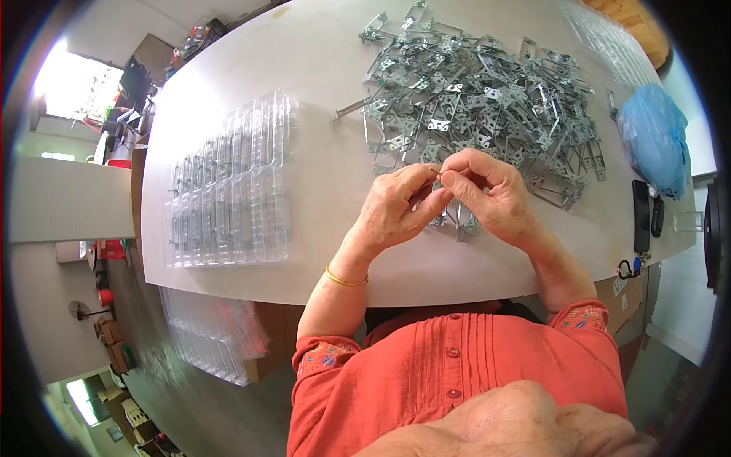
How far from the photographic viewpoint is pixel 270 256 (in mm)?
404

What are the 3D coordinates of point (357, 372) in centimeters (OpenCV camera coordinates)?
(-1.2, 17.6, 26.2)

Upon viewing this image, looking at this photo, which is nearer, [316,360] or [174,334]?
[316,360]

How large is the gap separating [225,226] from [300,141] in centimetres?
23.2

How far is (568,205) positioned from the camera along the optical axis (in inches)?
11.74

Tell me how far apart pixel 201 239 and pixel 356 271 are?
394 mm

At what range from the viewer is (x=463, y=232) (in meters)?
0.34

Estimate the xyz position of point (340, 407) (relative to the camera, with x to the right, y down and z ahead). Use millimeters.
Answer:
(-30, 197, 210)

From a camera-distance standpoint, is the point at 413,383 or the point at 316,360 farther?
the point at 316,360

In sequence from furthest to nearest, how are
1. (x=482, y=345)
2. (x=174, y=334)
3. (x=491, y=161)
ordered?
(x=174, y=334) → (x=482, y=345) → (x=491, y=161)

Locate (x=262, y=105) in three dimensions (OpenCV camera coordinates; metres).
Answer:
(-0.220, -0.271, 0.399)

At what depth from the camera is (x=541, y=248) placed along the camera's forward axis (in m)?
0.22

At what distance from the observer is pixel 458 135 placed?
1.083ft

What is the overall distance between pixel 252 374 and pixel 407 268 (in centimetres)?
84.4

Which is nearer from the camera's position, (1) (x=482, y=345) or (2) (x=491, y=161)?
(2) (x=491, y=161)

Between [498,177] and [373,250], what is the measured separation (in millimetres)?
172

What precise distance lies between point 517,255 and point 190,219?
702 mm

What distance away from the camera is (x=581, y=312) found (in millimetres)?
219

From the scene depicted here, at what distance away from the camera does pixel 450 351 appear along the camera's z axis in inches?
9.78

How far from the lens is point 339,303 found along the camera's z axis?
337mm

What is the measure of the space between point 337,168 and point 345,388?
13.56 inches

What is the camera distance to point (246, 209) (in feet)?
1.35

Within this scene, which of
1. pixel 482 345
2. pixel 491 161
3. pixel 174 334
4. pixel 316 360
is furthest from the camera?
pixel 174 334
